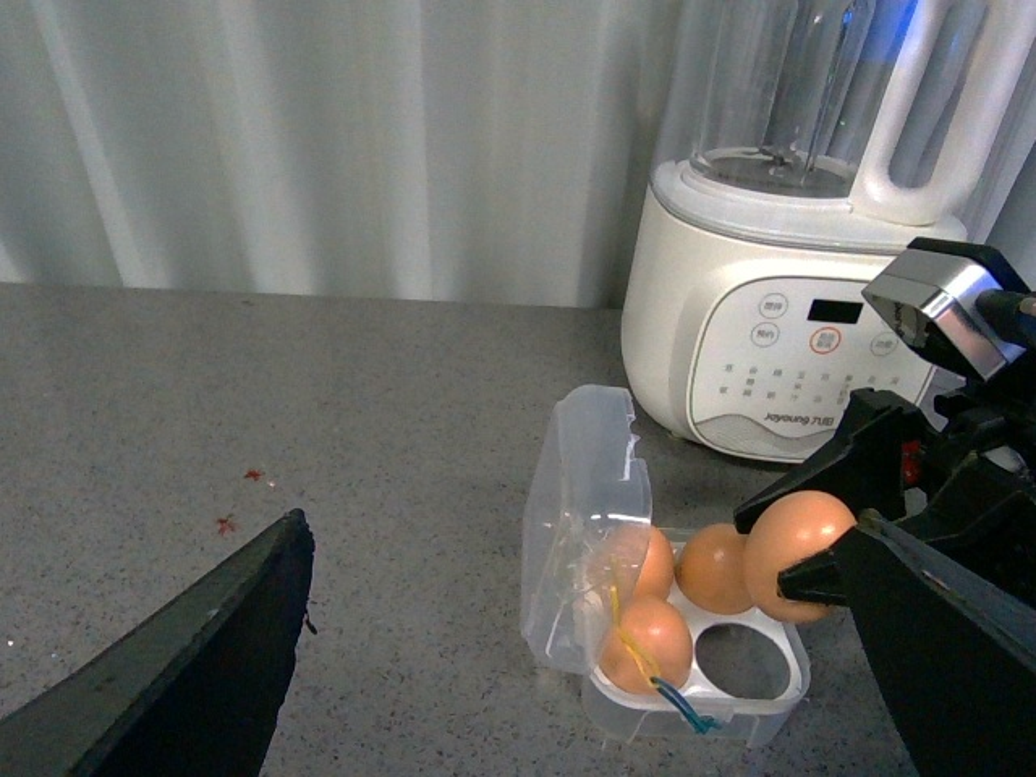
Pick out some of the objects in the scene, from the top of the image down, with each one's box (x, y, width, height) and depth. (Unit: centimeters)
white blender: [622, 0, 414, 461], 47.2 cm
white plastic holder: [521, 385, 288, 361], 23.3 cm

